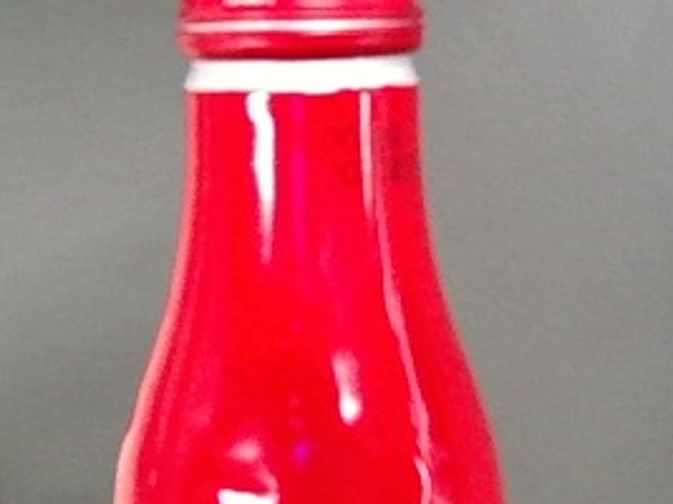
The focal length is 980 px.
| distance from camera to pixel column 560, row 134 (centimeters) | 38.8 |
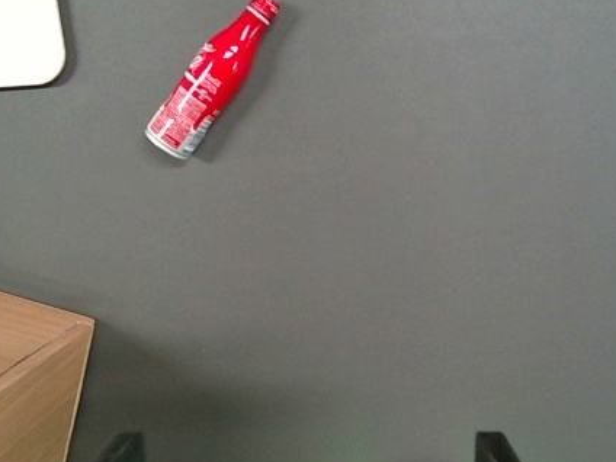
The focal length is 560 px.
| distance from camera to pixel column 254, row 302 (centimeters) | 65.8 |
